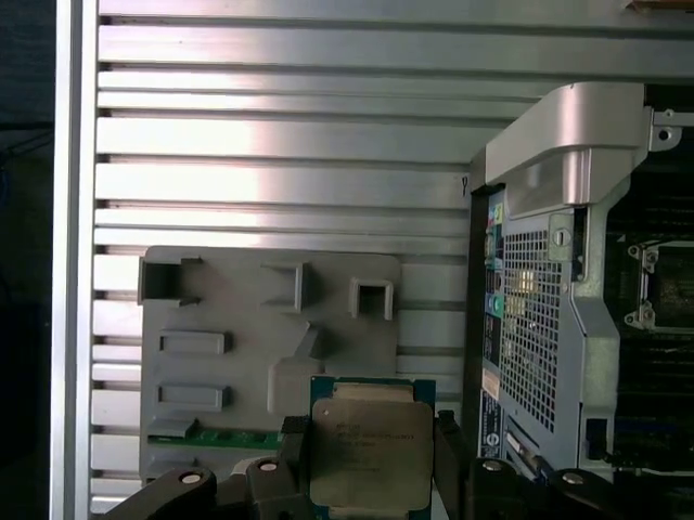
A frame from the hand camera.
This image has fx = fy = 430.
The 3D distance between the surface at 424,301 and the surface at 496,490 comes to two hundred seventy-seven millimetres.
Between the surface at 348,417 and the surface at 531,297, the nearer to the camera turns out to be the surface at 348,417.
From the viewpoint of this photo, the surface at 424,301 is three hundred seventy-three millimetres away.
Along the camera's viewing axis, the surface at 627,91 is one hundred ninety-six millimetres out.
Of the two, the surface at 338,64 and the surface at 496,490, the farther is the surface at 338,64.
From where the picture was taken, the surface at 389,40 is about three hundred sixty-eight millimetres away.
